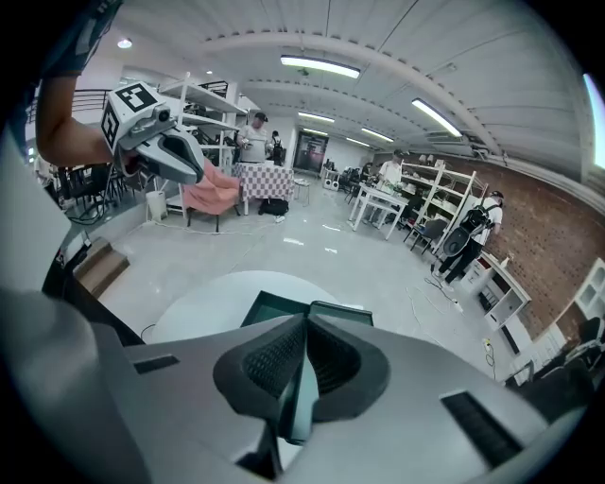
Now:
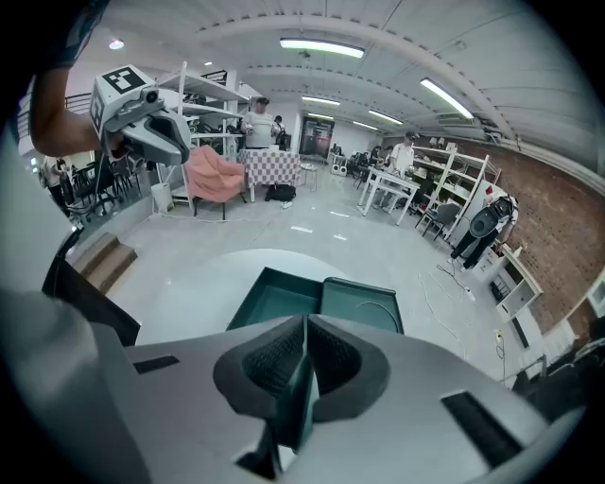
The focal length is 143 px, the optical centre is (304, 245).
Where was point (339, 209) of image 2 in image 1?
[331, 223]
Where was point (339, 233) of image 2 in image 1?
[330, 246]
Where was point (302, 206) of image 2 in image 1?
[294, 220]
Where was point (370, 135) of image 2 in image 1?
[362, 151]
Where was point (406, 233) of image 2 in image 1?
[394, 248]
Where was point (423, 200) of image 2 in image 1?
[412, 215]
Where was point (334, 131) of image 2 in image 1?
[327, 147]
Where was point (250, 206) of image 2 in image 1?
[244, 219]
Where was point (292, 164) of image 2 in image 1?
[286, 179]
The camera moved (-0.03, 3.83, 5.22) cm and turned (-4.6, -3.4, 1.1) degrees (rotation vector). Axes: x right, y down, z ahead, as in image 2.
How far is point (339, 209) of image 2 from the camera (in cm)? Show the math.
In image 1: (331, 223)
Lens distortion: small
Without the rotation = (331, 223) rotated by (4.6, 3.4, -1.1) degrees = (340, 210)
Parallax in x = 340 - 339 = 1 px, too small to triangulate
Depth ≈ 260.4 cm
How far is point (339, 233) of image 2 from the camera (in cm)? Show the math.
In image 1: (330, 246)
Lens distortion: small
Without the rotation = (330, 246) rotated by (4.6, 3.4, -1.1) degrees = (339, 234)
Parallax in y = 234 - 233 = 1 px, too small to triangulate
Depth ≈ 194.9 cm
